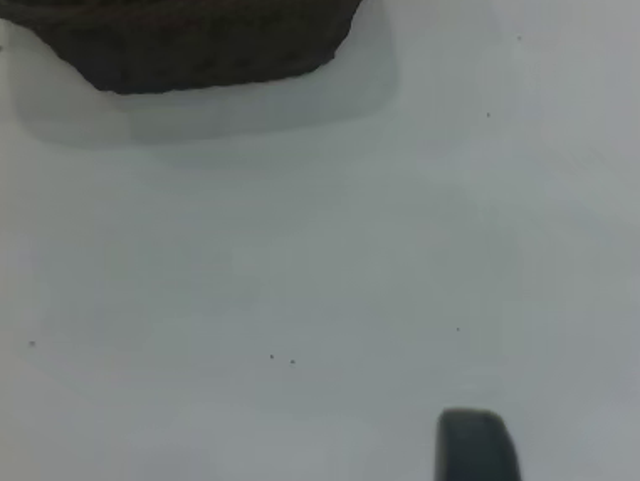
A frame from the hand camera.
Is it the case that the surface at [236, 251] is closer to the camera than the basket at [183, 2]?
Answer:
No
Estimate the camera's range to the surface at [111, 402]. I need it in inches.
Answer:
It's about 17.6in away.
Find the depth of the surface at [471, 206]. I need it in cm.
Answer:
Looks like 51.0cm.
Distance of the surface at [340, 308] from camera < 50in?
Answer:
Yes
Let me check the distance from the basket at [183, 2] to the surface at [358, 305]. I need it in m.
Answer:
Just about 0.159m.
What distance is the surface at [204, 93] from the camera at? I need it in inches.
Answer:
Estimated at 21.0in.
